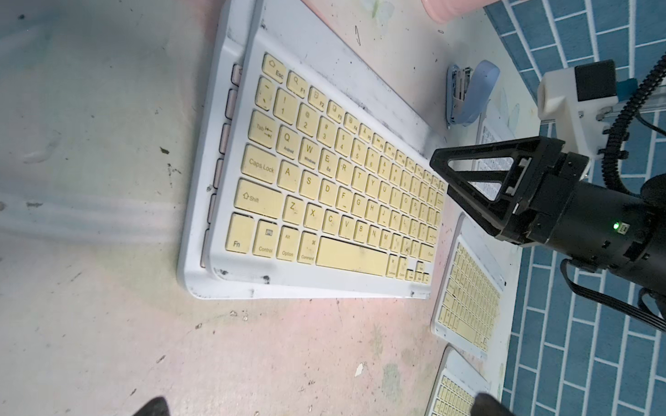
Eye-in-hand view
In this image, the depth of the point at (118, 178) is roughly 13.0 centimeters.
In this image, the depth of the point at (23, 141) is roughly 10.9 centimeters.
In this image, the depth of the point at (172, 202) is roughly 14.8 centimeters.
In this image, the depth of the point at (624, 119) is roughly 23.1 centimeters.
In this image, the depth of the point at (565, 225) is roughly 21.9 centimeters.
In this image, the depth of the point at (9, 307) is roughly 10.7 centimeters.
